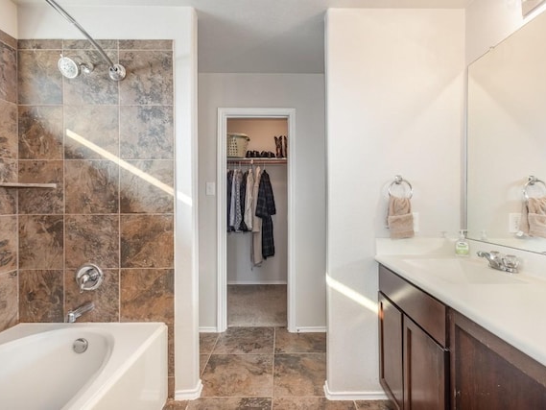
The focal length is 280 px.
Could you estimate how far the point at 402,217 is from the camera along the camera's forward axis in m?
1.59

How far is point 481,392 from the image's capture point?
2.82ft

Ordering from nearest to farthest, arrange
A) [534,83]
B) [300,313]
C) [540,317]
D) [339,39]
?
[540,317]
[534,83]
[339,39]
[300,313]

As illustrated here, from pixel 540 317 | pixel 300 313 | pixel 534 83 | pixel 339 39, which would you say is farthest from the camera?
pixel 300 313

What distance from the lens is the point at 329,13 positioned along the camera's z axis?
1.68m

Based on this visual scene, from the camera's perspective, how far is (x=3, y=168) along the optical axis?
1.64 metres

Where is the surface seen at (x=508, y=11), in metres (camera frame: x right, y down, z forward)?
(1.21, -0.99, 1.39)

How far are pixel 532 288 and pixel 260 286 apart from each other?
3217mm

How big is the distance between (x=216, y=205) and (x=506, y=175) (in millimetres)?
2065

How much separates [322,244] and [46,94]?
2.22 metres

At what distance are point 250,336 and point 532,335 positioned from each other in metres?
2.14

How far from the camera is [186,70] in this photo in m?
1.71

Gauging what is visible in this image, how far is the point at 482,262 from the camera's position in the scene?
4.89 ft

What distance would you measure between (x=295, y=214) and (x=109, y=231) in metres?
1.43

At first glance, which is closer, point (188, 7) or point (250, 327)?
point (188, 7)

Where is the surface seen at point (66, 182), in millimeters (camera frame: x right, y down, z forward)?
(-1228, -131, 1723)

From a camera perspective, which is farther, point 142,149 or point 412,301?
point 142,149

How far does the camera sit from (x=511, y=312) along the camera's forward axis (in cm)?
81

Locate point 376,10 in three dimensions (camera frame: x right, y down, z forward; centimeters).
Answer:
(63, -118, 168)

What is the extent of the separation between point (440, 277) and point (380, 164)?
28.8 inches

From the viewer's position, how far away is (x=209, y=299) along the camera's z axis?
255 cm

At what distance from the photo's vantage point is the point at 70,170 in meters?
1.72

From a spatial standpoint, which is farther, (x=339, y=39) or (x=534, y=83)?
(x=339, y=39)
